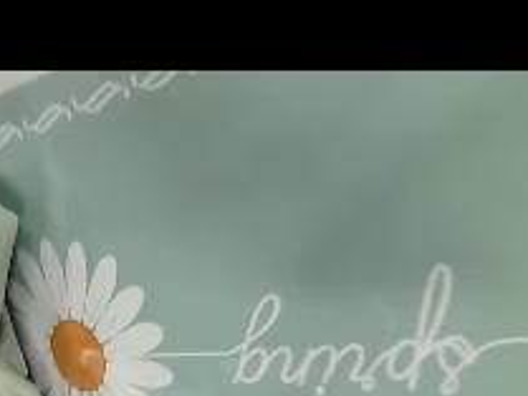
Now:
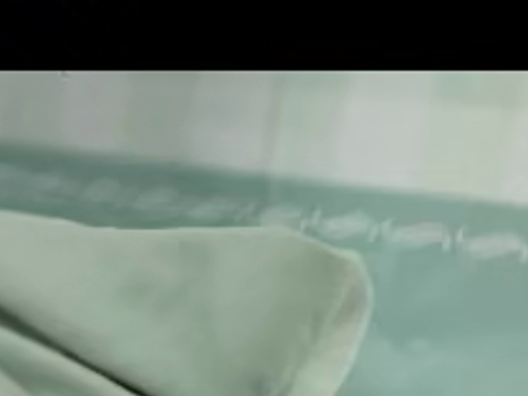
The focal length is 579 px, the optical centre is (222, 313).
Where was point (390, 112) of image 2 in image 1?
out of view
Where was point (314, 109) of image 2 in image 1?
out of view
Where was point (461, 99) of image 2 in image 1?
out of view
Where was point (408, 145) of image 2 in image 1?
out of view
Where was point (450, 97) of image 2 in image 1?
out of view
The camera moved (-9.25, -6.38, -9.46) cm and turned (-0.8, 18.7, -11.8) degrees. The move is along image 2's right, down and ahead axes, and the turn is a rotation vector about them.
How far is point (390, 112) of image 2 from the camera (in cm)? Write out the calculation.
In image 1: out of view, so can't triangulate
Depth by eye ≈ 28.5 cm
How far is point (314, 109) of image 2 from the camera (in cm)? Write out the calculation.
In image 1: out of view, so can't triangulate
Depth by eye ≈ 29.6 cm
